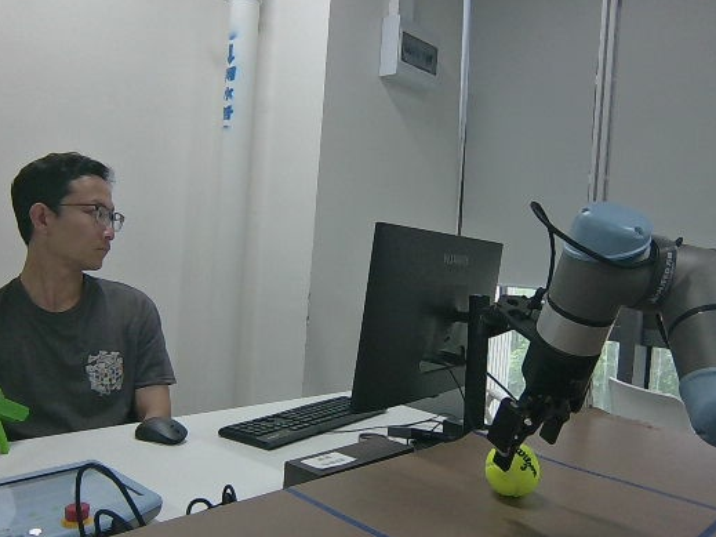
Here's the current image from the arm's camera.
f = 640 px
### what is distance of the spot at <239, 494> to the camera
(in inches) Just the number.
39.8

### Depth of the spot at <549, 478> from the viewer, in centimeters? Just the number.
88.5

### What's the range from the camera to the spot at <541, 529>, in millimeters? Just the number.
709

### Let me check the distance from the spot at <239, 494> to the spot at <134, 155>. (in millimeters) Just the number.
1751

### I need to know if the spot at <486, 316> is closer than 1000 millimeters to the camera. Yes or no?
Yes.

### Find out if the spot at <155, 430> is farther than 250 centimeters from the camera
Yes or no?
No.

